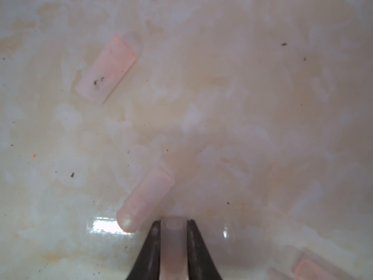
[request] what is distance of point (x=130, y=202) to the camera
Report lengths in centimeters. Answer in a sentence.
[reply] Seen from the camera, point (x=130, y=202) lies at a depth of 9.5 centimeters.
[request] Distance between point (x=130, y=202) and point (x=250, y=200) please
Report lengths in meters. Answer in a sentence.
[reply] The straight-line distance between point (x=130, y=202) and point (x=250, y=200) is 0.074 meters.
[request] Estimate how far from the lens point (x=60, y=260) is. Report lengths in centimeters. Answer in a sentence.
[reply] From the viewpoint of this photo, point (x=60, y=260) is 9.4 centimeters away.
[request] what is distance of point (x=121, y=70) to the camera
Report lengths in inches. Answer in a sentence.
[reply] The distance from the camera to point (x=121, y=70) is 3.6 inches.
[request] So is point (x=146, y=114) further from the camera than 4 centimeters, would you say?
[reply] yes
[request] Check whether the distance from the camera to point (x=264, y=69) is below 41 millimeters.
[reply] no
